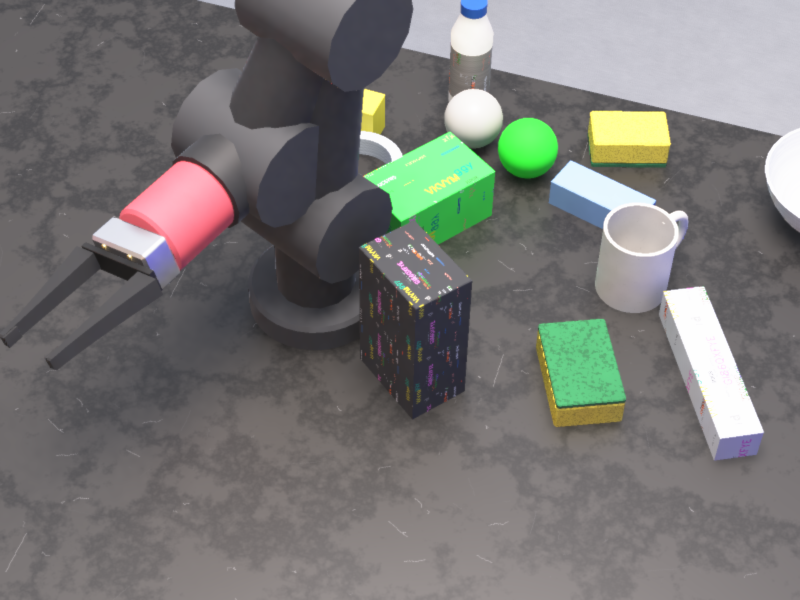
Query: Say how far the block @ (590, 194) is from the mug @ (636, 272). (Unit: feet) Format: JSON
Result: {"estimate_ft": 0.5}
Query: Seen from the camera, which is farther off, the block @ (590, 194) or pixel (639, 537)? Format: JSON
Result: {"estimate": "block @ (590, 194)"}
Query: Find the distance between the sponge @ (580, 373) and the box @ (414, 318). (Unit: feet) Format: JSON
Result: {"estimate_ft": 0.7}
